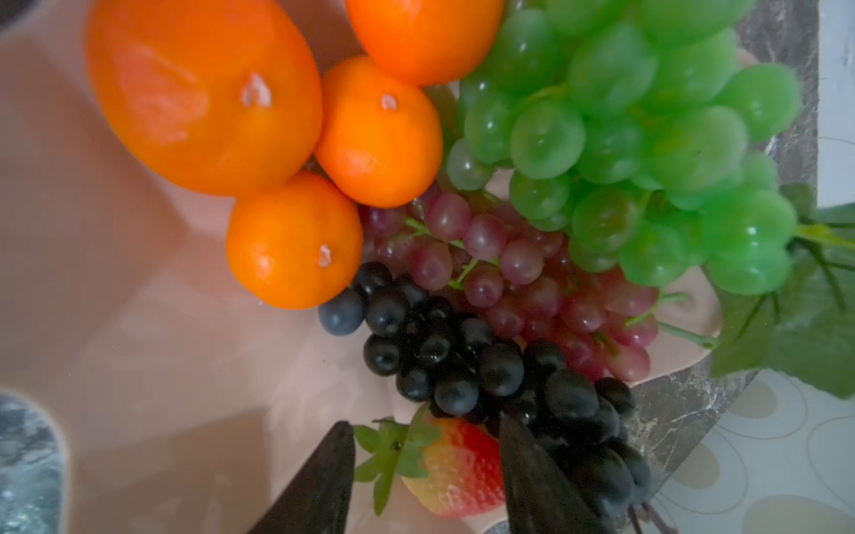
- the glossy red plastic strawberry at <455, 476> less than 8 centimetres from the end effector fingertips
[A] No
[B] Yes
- B
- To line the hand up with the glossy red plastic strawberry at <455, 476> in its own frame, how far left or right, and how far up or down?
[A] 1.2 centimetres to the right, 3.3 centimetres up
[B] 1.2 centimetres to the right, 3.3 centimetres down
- B
